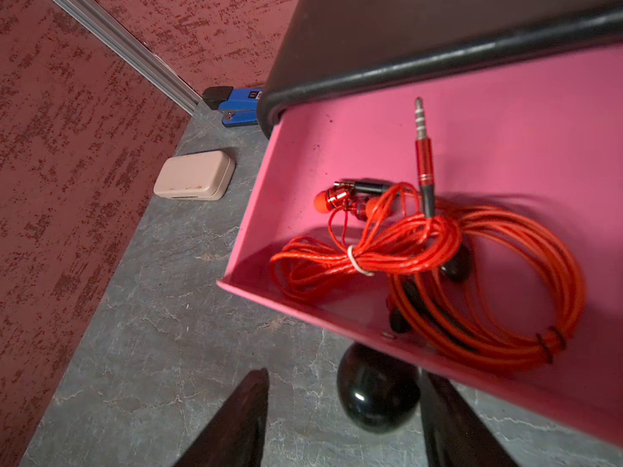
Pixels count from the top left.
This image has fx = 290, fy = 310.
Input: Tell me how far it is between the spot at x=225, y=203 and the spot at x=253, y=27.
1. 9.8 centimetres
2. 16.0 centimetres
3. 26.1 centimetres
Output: 3.
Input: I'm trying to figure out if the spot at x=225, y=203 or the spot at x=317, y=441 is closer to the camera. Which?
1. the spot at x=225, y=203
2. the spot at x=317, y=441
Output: 2.
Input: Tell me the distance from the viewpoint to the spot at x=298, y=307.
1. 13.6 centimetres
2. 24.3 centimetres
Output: 1.
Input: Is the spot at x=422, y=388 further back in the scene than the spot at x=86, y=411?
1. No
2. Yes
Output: 1.
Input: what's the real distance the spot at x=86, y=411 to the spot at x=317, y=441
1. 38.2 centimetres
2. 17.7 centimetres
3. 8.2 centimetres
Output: 1.
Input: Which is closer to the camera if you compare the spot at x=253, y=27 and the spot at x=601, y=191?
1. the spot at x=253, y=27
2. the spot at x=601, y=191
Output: 2.
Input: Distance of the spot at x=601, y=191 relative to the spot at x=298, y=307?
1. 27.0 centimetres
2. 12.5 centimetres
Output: 2.
